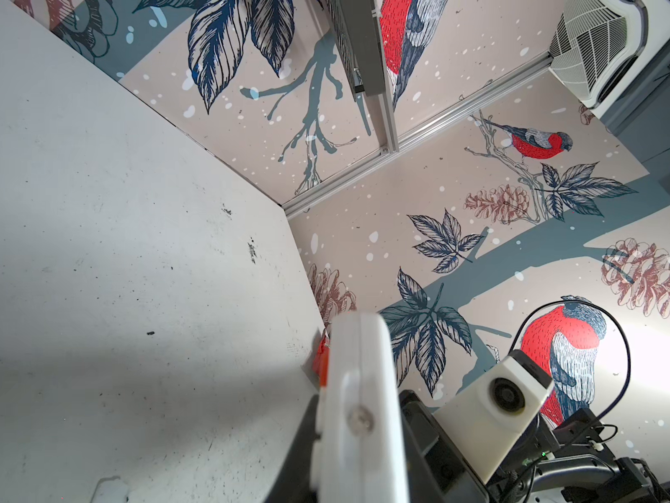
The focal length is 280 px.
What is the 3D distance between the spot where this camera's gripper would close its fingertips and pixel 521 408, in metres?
0.14

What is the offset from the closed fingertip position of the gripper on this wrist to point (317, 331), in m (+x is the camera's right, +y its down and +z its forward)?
(-0.049, 0.148, 0.664)

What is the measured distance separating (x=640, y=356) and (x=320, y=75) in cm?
94.8

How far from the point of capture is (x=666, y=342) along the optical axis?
607mm

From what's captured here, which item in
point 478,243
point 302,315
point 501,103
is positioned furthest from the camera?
point 501,103

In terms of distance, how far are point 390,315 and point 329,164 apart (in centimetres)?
47.5

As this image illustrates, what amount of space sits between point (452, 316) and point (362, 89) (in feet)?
1.91

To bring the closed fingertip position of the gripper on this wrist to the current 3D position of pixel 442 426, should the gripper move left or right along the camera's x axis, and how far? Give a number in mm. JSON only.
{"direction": "right", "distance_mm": 77}

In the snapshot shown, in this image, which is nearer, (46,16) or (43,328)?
(43,328)

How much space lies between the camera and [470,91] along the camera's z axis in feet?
2.77

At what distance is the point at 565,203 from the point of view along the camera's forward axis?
0.72m

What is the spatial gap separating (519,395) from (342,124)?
28.93 inches

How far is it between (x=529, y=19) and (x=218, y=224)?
89.6 cm

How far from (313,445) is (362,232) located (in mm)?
854

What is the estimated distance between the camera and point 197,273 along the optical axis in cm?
42.6

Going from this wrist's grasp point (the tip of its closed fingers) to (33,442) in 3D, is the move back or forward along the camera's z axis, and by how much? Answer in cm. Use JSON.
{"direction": "forward", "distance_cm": 10.8}

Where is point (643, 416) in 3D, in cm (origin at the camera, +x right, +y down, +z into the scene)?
(69.6, 34.7, 60.4)

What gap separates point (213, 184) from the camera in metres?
0.58

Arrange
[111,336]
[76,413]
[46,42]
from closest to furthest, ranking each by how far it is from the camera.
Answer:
[76,413] < [111,336] < [46,42]

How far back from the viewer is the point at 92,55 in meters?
0.44

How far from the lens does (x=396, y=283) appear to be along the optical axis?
83.6 cm

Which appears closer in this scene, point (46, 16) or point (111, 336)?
point (111, 336)

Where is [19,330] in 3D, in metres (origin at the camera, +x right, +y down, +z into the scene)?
(-0.230, 0.054, 0.222)

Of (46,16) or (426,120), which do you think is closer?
(46,16)

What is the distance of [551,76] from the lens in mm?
807

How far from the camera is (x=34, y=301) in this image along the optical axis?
23.7cm

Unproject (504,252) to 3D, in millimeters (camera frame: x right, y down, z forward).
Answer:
(468, 3, 752)
